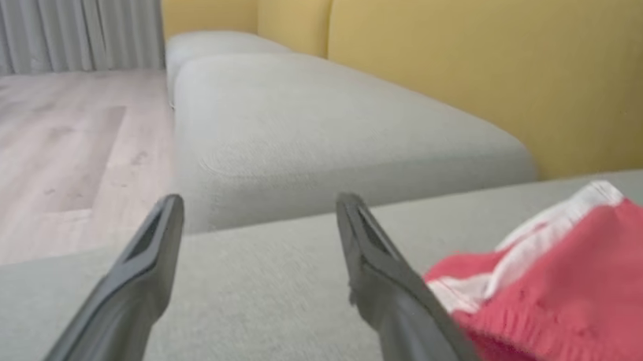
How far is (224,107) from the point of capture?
73.0 cm

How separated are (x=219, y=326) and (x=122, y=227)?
2.879ft

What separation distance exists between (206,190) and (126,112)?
166.3 centimetres

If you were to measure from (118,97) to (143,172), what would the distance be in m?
1.20

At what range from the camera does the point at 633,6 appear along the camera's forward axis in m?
0.59

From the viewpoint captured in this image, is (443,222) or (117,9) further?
(117,9)

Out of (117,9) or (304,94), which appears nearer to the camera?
(304,94)

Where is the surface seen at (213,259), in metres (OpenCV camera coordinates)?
(-0.078, 0.057, 0.272)

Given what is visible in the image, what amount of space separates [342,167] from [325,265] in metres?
0.32

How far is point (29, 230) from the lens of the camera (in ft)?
2.95

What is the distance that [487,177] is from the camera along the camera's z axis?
2.182 feet

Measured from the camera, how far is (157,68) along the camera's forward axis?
3.08 metres

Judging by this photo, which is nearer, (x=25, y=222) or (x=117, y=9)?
(x=25, y=222)

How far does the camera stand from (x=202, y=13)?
2543mm

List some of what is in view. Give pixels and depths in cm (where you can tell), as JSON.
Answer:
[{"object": "mustard-yellow upholstered backrest", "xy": [541, 47], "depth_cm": 70.9}, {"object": "garment", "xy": [580, 324]}]

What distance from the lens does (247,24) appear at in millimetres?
2569

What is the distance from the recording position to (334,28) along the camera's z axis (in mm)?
1490

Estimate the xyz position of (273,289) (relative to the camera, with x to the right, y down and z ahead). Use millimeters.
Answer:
(-31, 69, 243)
